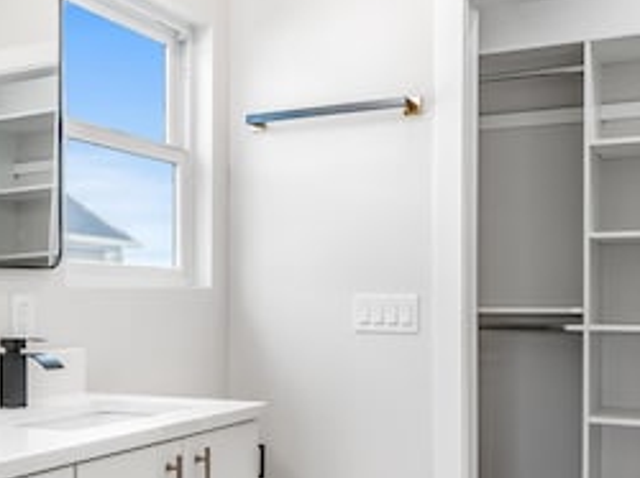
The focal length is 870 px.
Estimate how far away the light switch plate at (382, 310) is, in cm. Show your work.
Edge pixels: (352, 312), (420, 314)
True span ≈ 21.6 cm
Span in pixels = √((420 − 352)² + (314 − 312)²) = 68 px
Depth = focal length × true span ÷ span in pixels = 870 × 21.6 ÷ 68 = 276.4 cm
